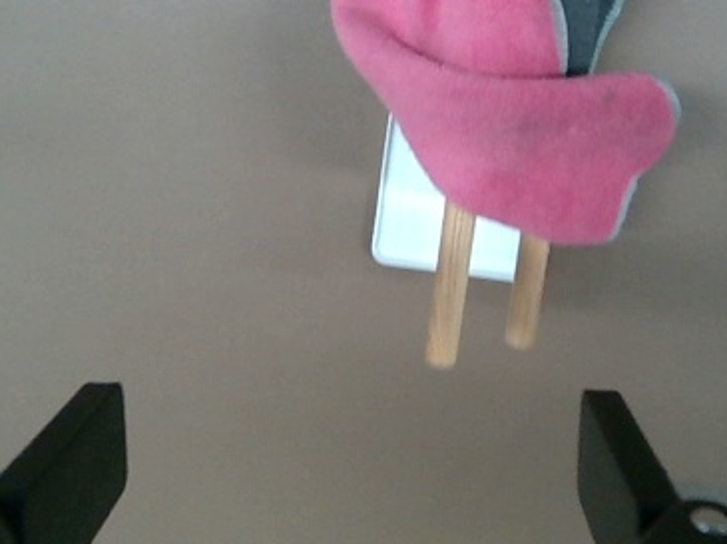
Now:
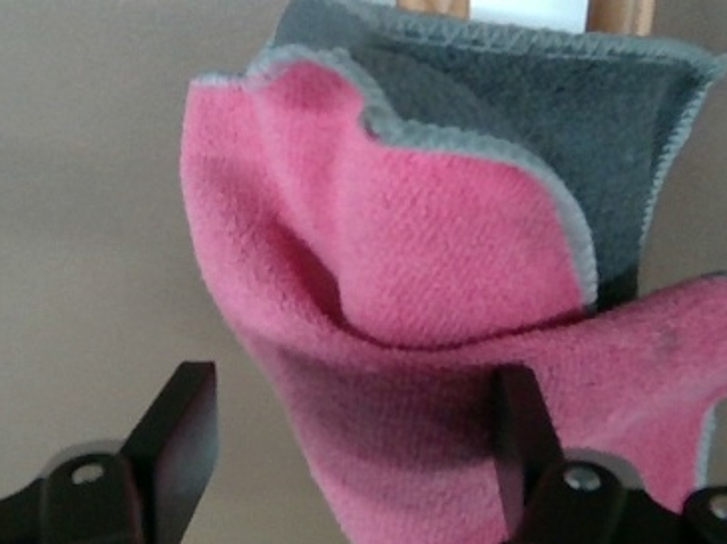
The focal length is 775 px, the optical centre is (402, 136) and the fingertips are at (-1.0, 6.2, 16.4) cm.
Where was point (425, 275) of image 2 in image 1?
[488, 36]
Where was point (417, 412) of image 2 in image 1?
[478, 109]
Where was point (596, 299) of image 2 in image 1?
[566, 72]
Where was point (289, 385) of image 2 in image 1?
[408, 102]
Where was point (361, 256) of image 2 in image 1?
[456, 28]
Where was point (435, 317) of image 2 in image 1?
[491, 59]
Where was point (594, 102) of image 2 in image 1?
out of view
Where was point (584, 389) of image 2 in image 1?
[563, 109]
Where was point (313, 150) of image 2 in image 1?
out of view
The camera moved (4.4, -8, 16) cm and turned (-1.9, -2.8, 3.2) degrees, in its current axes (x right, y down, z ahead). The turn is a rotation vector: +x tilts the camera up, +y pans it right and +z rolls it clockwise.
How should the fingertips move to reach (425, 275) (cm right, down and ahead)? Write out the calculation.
Match in image 1: (488, 36)
Lens distortion: small
Corrected for the turn = (488, 36) rotated by (1.9, 2.8, -3.2) degrees = (521, 3)
Disparity in y = 3 - 275 = -272 px
Pixels from centre = 3 - 136 = -133 px
Depth = (focal length · move down - pixels from centre · move ahead) / disparity = (775 · (-8) - (-133) · 16) / (-272) = (-6200 - (-2128)) / (-272) = -4072 / (-272) = 15.0 cm
Right of the camera = (x - centre x) · depth / focal length = (425 - 402) · 15.0 / 775 = 0.4 cm
Down from the camera = (y - centre y) · depth / focal length = (275 - 136) · 15.0 / 775 = 2.7 cm
Offset = (right, down, depth) - fingertips = (0.4, 2.7, 15.0) - (-1.0, 6.2, 16.4) = (1.4, -3.5, -1.4) cm
Between the fingers? no
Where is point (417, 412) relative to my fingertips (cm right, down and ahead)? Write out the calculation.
Match in image 1: (478, 109)
Lens distortion: small
Corrected for the turn = (478, 109) rotated by (1.9, 2.8, -3.2) degrees = (514, 78)
Disparity in y = 78 - 412 = -334 px
Pixels from centre = 78 - 136 = -58 px
Depth = (focal length · move down - pixels from centre · move ahead) / disparity = (775 · (-8) - (-58) · 16) / (-334) = (-6200 - (-928)) / (-334) = -5272 / (-334) = 15.8 cm
Right of the camera = (x - centre x) · depth / focal length = (417 - 402) · 15.8 / 775 = 0.3 cm
Down from the camera = (y - centre y) · depth / focal length = (412 - 136) · 15.8 / 775 = 5.6 cm
Offset = (right, down, depth) - fingertips = (0.3, 5.6, 15.8) - (-1.0, 6.2, 16.4) = (1.3, -0.6, -0.6) cm
Between the fingers? yes
